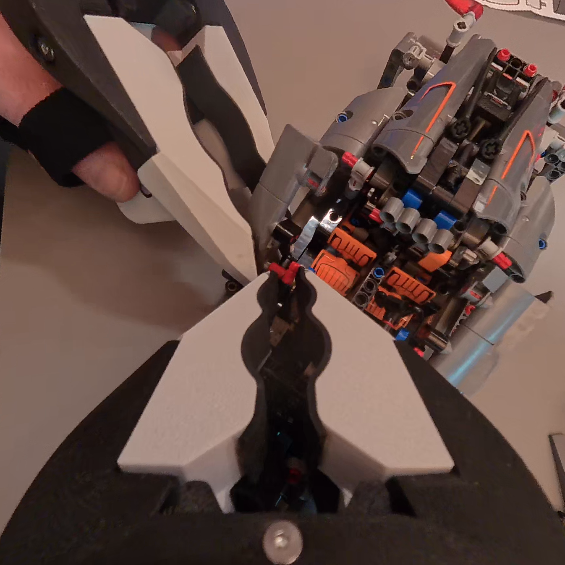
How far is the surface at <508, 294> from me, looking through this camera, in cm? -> 13.4 cm
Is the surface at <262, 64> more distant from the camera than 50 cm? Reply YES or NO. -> NO
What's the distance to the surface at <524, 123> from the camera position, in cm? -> 15.3 cm
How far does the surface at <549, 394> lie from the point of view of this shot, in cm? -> 18.1 cm
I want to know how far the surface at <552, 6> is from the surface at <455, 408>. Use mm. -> 336 mm
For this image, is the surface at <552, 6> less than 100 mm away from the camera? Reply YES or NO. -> NO
